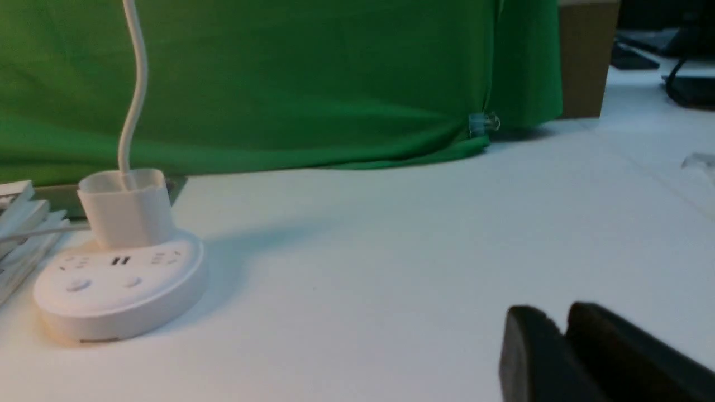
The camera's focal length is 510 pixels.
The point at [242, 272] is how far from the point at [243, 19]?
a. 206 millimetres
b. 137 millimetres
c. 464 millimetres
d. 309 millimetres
d.
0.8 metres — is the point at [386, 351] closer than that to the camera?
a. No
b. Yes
b.
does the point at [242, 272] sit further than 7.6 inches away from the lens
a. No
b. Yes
b.
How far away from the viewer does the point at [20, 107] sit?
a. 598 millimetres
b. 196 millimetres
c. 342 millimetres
a.
